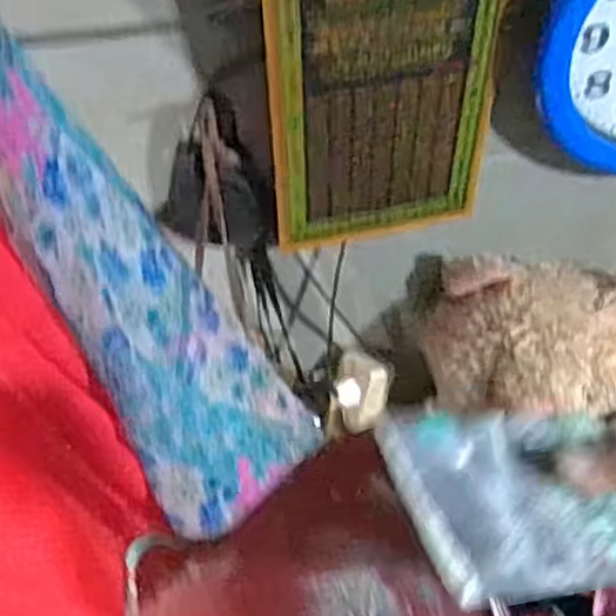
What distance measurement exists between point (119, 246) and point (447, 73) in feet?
1.036

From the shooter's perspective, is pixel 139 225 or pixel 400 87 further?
pixel 400 87

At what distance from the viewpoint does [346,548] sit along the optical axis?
32.5cm

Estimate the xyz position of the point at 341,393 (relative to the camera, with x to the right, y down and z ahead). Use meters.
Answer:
(0.040, 0.103, 1.008)

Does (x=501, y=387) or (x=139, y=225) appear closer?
(x=139, y=225)

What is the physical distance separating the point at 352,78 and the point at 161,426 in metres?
0.320

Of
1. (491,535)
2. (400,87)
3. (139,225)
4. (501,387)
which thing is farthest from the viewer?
(501,387)

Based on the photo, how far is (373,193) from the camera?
831 mm

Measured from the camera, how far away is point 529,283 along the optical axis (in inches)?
34.08

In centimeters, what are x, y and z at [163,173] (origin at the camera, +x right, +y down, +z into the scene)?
(-13.2, -12.0, 82.3)

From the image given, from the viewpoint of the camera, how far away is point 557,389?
84.9 cm

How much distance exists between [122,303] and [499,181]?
422mm

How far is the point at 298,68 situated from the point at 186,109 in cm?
12.6

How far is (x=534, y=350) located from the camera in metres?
0.852

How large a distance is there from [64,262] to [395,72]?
12.48 inches

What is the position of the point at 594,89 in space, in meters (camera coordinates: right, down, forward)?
(0.251, -0.187, 0.764)

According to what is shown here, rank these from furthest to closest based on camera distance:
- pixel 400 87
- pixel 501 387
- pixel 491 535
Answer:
pixel 501 387
pixel 400 87
pixel 491 535

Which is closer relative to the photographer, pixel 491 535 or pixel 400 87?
pixel 491 535

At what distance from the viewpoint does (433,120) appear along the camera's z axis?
0.784 meters

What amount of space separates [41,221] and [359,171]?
310 millimetres

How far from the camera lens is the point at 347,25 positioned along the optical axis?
2.253ft

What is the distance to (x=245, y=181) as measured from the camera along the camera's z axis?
31.63 inches

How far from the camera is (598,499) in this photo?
0.312m
